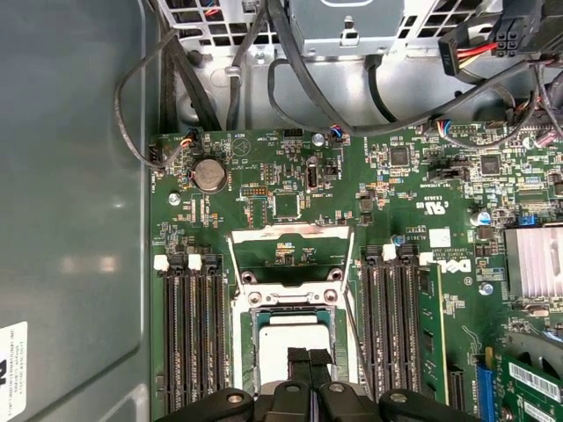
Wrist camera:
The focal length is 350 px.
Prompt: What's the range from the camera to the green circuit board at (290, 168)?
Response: 0.226 m

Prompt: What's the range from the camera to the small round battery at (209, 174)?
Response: 0.220 m

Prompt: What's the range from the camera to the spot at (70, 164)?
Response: 0.150 m

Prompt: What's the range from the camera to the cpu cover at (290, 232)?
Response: 0.216 m

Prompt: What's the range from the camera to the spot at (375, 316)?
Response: 0.215 m

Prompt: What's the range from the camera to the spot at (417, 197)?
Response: 0.222 m

